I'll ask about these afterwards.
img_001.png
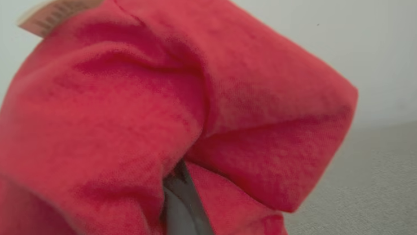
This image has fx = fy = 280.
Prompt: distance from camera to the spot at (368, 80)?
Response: The distance from the camera to the spot at (368, 80) is 0.890 m.

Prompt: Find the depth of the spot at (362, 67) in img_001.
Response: In camera coordinates, the spot at (362, 67) in img_001 has a depth of 0.865 m.

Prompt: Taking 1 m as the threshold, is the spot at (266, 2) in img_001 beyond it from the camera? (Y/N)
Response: N

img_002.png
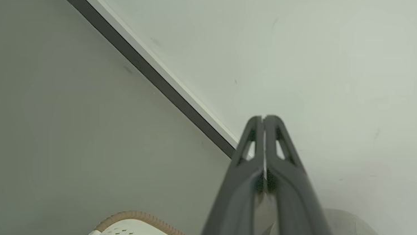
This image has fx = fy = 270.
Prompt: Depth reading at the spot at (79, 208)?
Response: Seen from the camera, the spot at (79, 208) lies at a depth of 0.530 m.

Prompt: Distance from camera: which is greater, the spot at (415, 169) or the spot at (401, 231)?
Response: When the spot at (415, 169) and the spot at (401, 231) are compared by camera distance, the farther is the spot at (401, 231).

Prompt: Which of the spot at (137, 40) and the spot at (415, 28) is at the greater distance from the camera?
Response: Comparing the spot at (137, 40) with the spot at (415, 28), the object at greater depth is the spot at (137, 40).

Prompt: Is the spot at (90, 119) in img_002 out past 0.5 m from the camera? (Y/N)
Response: Y

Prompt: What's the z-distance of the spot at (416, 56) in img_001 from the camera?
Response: From where the picture was taken, the spot at (416, 56) in img_001 is about 0.918 m away.

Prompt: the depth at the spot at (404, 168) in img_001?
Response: The range from the camera to the spot at (404, 168) in img_001 is 0.437 m.

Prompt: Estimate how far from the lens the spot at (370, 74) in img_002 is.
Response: The spot at (370, 74) in img_002 has a depth from the camera of 0.599 m.

